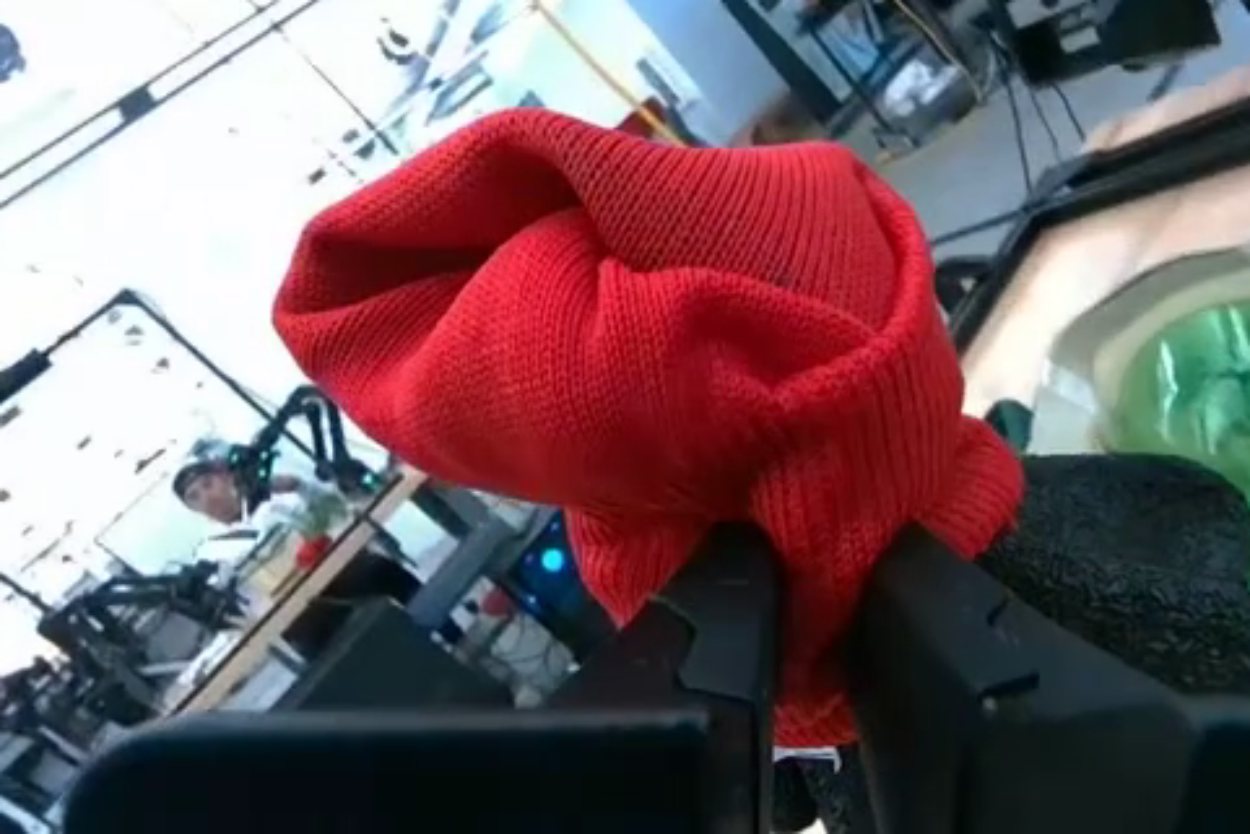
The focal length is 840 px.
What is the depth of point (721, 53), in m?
4.978
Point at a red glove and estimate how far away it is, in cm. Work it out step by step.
Pixel: (612, 318)
Endpoints: (422, 153), (911, 519)
Apparent size = √((911 - 422)² + (519 - 153)²) = 611 px
True size ≈ 6.7 cm
Distance from the camera = focal length × true size / apparent size = 840 × 6.7 / 611 = 9.2 cm
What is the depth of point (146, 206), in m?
3.607
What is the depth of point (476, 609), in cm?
268.8
